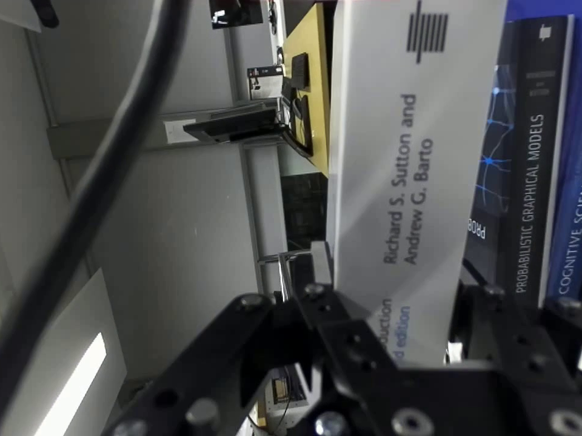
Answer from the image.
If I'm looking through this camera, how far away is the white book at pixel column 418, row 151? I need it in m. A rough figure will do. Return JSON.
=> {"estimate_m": 0.11}
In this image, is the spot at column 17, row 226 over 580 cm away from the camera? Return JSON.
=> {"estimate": false}
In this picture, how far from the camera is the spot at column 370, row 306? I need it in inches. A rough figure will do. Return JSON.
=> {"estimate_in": 5}
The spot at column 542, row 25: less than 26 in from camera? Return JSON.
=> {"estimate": true}
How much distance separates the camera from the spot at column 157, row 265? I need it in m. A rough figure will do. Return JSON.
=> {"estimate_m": 4.46}
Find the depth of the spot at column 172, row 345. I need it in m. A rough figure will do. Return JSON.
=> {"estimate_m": 4.69}
